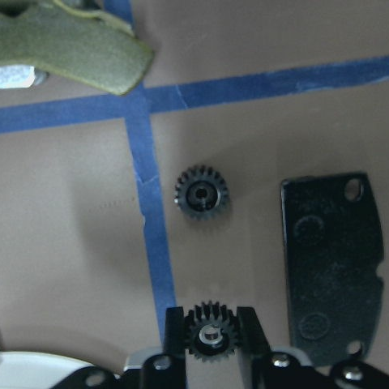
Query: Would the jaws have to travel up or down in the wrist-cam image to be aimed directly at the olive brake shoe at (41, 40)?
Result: Head up to aim at the olive brake shoe at (41, 40).
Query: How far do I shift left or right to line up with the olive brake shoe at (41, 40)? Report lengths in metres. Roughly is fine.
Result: For the olive brake shoe at (41, 40): 0.06 m to the left.
